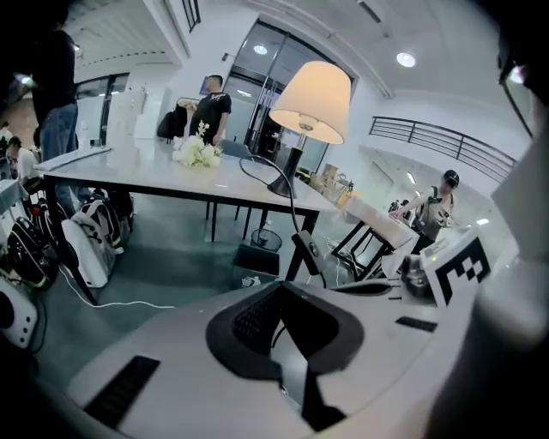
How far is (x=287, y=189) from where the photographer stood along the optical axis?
0.361 meters

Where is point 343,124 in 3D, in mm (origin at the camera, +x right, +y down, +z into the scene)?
(156, -223, 248)

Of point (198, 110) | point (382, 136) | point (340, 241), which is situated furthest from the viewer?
point (382, 136)

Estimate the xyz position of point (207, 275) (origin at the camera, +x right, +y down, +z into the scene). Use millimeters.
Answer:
(-474, 384, 776)

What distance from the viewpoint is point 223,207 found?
5.197ft

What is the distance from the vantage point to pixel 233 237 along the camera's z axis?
119.7cm

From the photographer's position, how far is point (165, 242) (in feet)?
2.767

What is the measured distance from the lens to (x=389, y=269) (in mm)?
830

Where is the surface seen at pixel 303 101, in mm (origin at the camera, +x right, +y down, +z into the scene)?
(54, -247, 215)

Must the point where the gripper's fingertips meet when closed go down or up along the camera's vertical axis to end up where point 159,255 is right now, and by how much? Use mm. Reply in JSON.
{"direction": "down", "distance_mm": 214}

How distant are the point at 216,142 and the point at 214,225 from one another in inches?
42.34

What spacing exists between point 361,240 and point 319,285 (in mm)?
1027

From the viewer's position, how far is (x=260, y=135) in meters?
2.850

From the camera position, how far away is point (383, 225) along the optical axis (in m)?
0.923

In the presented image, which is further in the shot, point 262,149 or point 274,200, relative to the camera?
point 262,149

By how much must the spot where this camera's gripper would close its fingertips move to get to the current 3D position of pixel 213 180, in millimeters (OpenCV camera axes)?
(-164, -147, 180)

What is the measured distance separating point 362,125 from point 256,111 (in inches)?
139.41

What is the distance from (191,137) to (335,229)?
2401 mm

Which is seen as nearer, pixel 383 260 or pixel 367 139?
pixel 383 260

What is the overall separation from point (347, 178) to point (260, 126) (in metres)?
3.423

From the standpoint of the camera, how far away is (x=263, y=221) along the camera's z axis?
1.046 m

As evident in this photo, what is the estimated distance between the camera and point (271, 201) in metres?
0.312

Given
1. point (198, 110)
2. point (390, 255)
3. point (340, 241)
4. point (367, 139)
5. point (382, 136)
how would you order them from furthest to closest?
1. point (367, 139)
2. point (382, 136)
3. point (340, 241)
4. point (198, 110)
5. point (390, 255)

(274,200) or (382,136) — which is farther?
(382,136)

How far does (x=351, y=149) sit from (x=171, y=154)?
16.175ft

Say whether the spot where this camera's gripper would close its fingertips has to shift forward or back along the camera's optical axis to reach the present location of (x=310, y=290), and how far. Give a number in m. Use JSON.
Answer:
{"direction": "back", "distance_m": 0.019}

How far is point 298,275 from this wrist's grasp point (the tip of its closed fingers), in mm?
1074
